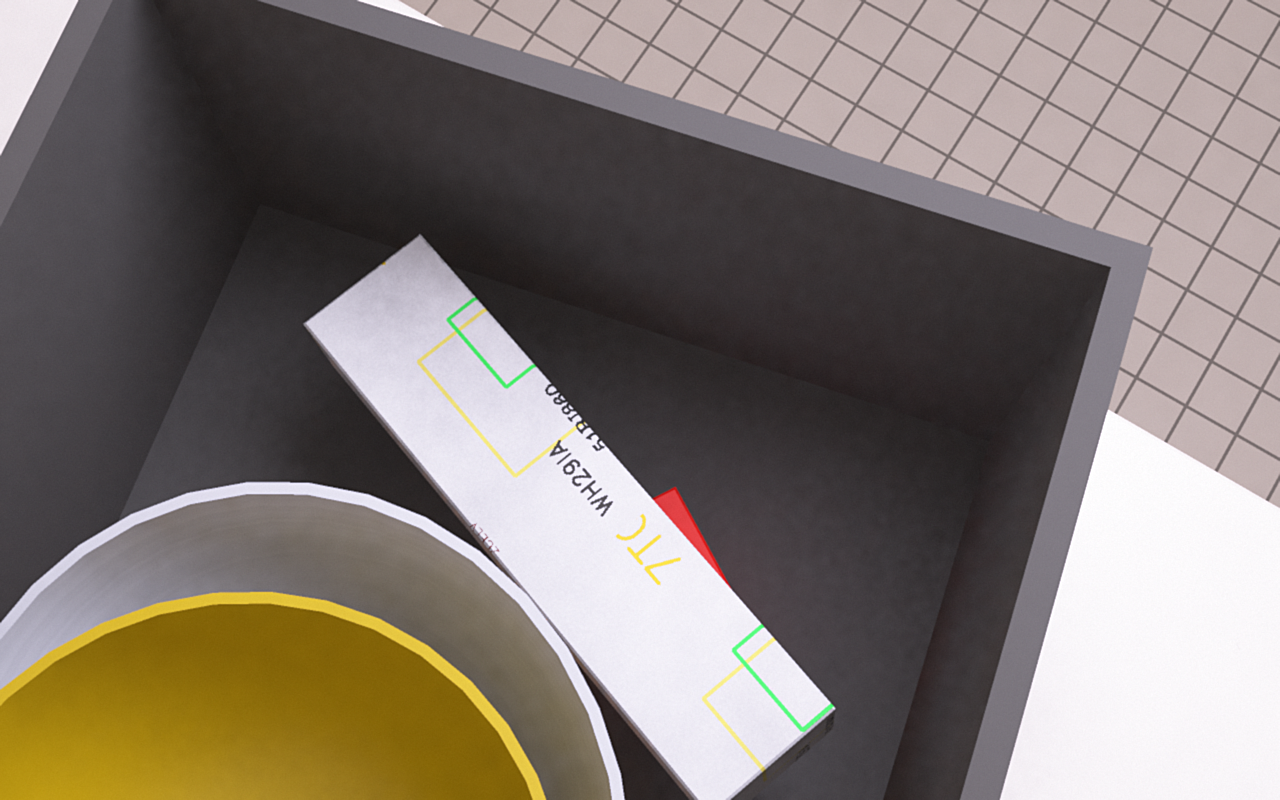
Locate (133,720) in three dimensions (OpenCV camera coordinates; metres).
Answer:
(-0.136, 0.086, 0.458)

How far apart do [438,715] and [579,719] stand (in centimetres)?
4.0

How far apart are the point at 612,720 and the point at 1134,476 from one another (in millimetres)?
205

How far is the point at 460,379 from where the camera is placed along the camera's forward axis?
1.747ft

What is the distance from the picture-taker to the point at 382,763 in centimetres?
47.0

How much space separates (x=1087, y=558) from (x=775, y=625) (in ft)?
0.371

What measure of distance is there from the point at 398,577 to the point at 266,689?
0.047 metres

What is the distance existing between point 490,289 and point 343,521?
19.0cm

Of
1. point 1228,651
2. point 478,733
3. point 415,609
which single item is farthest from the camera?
point 1228,651

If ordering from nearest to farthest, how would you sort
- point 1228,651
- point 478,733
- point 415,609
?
point 478,733 → point 415,609 → point 1228,651

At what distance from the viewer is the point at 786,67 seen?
156.7 cm

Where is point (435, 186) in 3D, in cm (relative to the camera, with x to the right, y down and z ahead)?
(-6.7, -7.0, 56.0)

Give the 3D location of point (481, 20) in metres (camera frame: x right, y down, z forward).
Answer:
(-0.147, -0.351, 1.582)

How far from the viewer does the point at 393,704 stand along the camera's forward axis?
45.7cm

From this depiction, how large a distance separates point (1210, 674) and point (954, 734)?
17.4cm

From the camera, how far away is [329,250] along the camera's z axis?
2.073 feet

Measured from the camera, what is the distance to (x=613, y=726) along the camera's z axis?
1.902ft

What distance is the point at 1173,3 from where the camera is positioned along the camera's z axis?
62.41 inches

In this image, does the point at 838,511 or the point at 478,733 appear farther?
the point at 838,511

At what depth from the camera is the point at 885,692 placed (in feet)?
1.912

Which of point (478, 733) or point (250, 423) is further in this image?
point (250, 423)

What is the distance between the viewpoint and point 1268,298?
149.8 cm
